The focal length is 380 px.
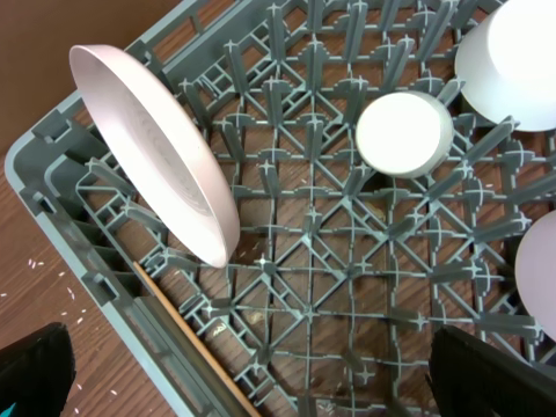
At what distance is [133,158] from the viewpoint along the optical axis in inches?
12.63

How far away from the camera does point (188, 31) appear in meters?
0.409

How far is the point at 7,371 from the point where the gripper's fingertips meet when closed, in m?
0.052

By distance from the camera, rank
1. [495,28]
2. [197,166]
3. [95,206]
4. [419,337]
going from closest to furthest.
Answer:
1. [197,166]
2. [495,28]
3. [419,337]
4. [95,206]

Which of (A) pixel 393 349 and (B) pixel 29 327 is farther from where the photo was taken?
(B) pixel 29 327

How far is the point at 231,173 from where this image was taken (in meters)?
0.392

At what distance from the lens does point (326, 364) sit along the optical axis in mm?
345

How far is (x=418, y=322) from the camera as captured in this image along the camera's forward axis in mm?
309

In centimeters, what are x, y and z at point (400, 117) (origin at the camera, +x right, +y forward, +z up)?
(8.5, 26.9, 6.4)

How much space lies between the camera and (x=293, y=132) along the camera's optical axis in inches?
15.57

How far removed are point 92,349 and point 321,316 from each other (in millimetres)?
231

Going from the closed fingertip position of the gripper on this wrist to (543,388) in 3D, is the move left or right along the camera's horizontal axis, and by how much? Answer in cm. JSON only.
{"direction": "right", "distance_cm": 5.1}

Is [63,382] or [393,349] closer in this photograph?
[63,382]

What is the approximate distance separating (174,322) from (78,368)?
4.75 inches

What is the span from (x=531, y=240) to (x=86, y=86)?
1.191 ft

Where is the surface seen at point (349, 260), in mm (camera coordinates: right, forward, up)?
(66, 361, -49)

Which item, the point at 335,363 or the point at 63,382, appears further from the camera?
the point at 335,363

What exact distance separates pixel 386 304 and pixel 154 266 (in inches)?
8.78

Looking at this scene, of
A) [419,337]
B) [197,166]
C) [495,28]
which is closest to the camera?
[197,166]

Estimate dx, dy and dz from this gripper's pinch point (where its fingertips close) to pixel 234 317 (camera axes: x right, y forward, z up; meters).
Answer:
(-0.035, 0.265, -0.071)

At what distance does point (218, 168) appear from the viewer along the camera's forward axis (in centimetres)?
21.3

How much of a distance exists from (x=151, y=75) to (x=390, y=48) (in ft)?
0.716

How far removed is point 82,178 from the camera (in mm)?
380

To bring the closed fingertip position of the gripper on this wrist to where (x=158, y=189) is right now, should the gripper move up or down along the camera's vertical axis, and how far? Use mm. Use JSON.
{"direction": "up", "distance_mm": 51}

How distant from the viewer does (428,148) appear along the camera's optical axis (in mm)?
268

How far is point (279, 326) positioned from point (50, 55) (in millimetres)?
353

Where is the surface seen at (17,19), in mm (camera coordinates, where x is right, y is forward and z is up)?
(-232, 315, 169)
